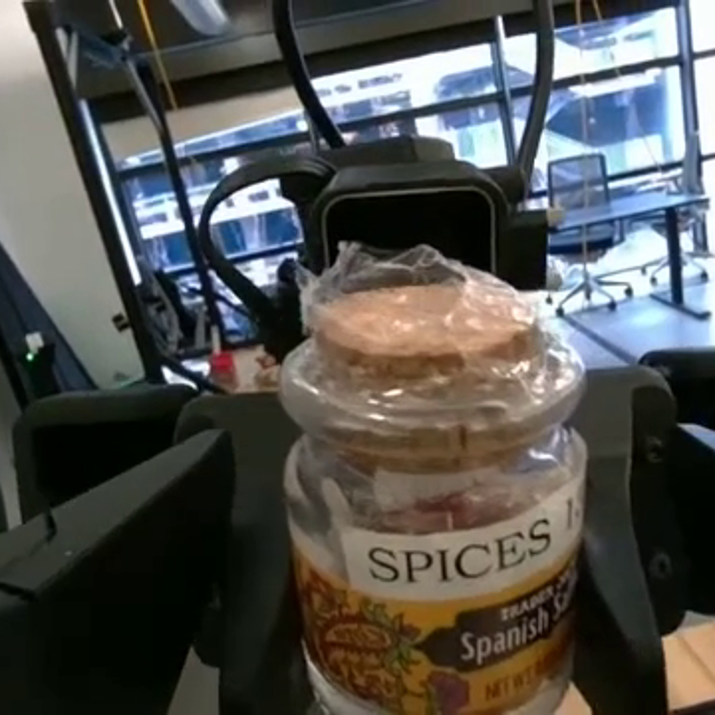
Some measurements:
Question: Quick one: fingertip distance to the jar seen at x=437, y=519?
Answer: Estimated at 36 millimeters.

